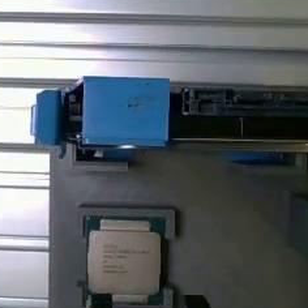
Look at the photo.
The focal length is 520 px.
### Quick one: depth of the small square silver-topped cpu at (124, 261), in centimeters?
29.1

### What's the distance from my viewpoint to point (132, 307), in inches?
11.7

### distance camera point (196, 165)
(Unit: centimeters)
30.6

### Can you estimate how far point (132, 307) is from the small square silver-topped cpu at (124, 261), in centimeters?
2.9

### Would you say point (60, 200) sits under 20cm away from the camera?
nope

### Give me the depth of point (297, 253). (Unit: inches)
12.2

